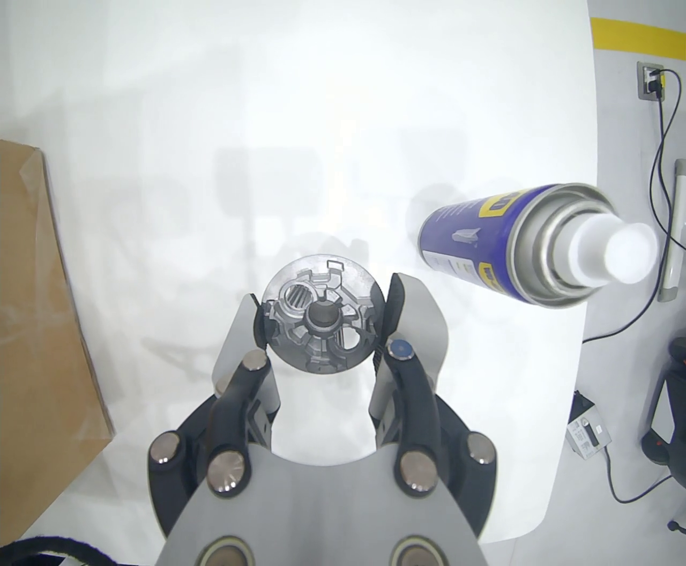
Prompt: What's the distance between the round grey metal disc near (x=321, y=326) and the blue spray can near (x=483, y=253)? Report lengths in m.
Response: About 0.074 metres.

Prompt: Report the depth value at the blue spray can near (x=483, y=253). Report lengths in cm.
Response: About 10.4 centimetres.

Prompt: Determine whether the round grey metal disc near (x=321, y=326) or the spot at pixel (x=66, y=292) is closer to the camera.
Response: The round grey metal disc near (x=321, y=326).

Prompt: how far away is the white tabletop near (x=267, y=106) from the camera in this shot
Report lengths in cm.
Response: About 15.5 centimetres.

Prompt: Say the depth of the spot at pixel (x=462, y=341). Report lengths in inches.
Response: About 7.8 inches.

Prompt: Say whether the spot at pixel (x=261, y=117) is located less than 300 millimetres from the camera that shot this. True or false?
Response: True.

